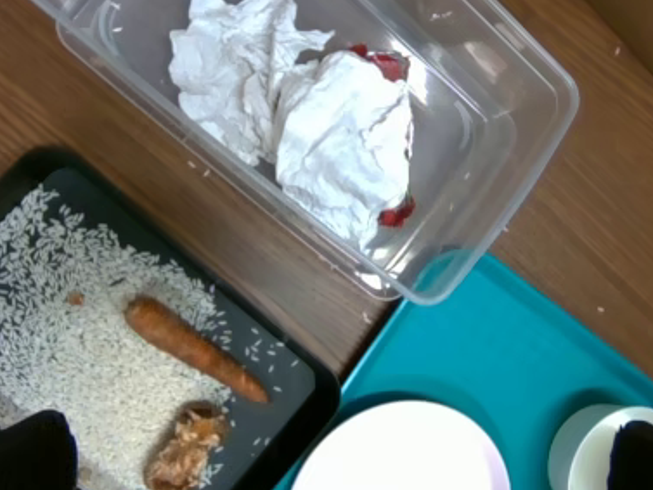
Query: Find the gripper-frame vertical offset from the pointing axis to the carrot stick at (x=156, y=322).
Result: down by 6 in
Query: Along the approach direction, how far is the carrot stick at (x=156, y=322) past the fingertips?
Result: 10 in
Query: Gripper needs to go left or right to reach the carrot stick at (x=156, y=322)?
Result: left
